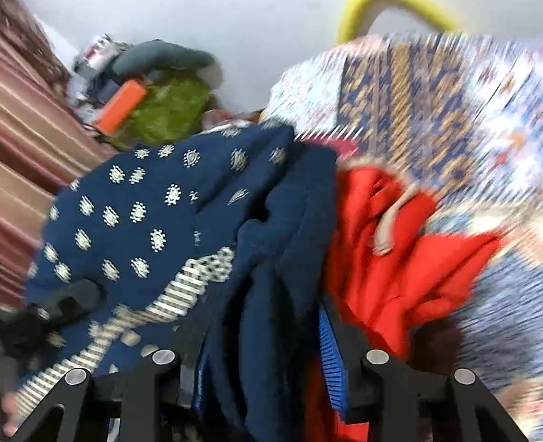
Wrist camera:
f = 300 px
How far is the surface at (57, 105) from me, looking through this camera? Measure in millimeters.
It's 1250 millimeters away.
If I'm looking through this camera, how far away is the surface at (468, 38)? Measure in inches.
Maybe 11.3 inches.
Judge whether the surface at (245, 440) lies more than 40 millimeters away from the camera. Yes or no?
Yes.
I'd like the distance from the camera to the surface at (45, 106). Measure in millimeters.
1198 millimeters, roughly.
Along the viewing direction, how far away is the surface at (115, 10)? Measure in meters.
About 1.145 meters from the camera.
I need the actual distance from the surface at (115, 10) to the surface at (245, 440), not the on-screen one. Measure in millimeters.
My estimate is 1823 millimeters.
